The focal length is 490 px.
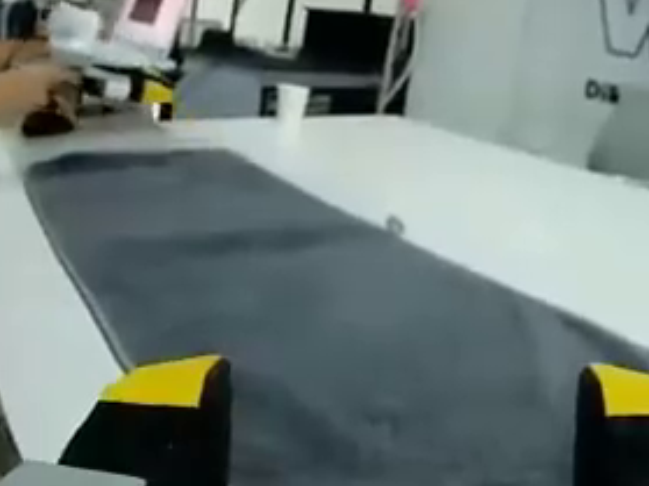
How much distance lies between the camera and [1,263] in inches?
14.32

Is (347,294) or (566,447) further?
(347,294)

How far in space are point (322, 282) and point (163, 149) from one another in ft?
1.420

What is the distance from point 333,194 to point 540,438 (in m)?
0.461

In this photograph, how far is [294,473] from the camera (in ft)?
0.762

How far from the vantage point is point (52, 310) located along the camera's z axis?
32.8 centimetres

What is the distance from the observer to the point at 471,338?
14.37 inches

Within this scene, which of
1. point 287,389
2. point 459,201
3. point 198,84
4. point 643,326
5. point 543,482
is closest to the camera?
point 543,482

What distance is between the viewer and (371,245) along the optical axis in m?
0.515

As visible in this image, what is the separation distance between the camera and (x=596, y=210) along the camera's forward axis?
0.747m

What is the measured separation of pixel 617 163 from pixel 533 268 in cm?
156.8

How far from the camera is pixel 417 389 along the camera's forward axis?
305 mm

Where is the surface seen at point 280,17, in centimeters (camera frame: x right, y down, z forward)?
(-50.3, -232.1, 477.7)

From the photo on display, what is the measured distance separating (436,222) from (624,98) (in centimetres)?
173.0

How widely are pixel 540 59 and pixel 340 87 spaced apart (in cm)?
123.2

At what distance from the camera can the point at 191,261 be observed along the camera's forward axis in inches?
16.86

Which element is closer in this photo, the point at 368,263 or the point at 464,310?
the point at 464,310

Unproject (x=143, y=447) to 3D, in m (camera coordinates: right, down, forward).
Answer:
(-0.033, 0.038, 0.081)

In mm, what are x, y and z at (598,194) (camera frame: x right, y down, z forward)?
(528, -78, 852)

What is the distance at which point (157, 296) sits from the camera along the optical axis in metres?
0.366

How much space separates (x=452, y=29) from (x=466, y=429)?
9.829 ft

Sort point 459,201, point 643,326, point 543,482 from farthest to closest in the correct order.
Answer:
point 459,201
point 643,326
point 543,482

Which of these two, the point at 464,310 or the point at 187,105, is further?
the point at 187,105
